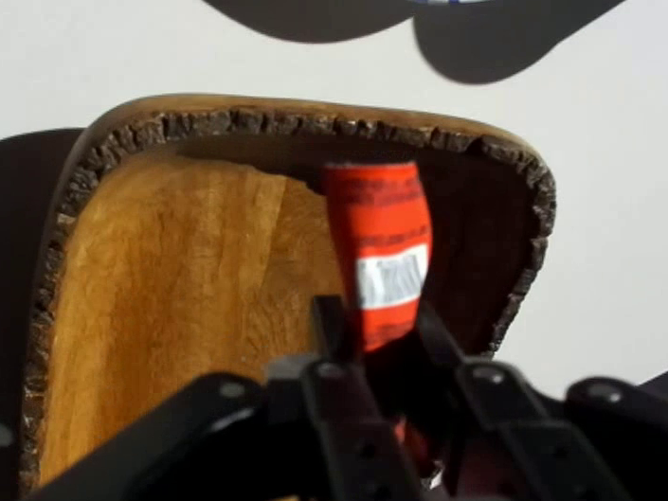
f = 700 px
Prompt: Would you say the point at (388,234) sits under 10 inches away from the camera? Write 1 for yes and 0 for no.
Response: 1

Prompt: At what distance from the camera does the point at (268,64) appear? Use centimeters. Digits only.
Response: 32.8

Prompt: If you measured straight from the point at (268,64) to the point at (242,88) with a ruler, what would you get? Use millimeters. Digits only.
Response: 16

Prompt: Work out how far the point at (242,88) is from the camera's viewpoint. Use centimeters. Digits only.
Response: 33.1

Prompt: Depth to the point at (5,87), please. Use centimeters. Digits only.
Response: 29.3

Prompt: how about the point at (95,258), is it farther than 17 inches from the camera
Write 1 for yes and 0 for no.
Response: 0

